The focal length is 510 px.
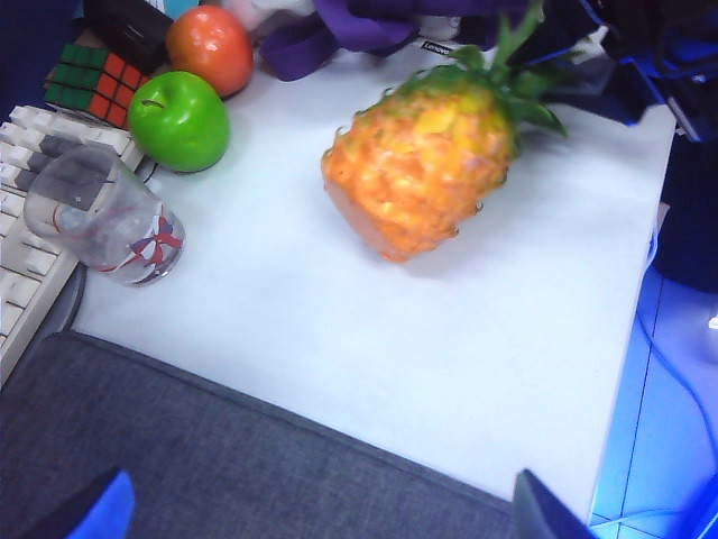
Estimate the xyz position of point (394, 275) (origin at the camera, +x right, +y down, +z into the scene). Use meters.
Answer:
(0.019, 0.004, 0.370)

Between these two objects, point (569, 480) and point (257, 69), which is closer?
point (569, 480)

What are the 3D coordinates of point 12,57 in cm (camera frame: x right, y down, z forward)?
(-34.9, -20.9, 49.8)

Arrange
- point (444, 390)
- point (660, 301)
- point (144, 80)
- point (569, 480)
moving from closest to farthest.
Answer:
point (569, 480) < point (444, 390) < point (144, 80) < point (660, 301)

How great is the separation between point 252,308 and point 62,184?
0.570ft

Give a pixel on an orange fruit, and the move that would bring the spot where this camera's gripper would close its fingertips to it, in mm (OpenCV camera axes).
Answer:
(210,47), offset (-127, -230, 345)

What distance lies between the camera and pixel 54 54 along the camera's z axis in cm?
53.7

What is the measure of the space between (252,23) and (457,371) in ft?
1.18

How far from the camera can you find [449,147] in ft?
0.96

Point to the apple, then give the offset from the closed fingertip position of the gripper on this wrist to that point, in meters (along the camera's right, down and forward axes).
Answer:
[181,119], offset (-0.142, -0.160, 0.317)

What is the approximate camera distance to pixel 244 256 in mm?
410

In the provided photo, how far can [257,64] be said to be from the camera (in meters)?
0.51

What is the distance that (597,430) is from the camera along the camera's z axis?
0.970 feet

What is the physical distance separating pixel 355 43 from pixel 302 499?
339 mm

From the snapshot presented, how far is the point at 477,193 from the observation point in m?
0.31

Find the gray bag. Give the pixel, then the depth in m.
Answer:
[226,460], 0.315 m

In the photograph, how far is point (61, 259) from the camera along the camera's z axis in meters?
0.41

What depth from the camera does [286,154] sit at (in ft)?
1.47

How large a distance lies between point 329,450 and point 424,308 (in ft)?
0.37

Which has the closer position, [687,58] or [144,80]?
[687,58]
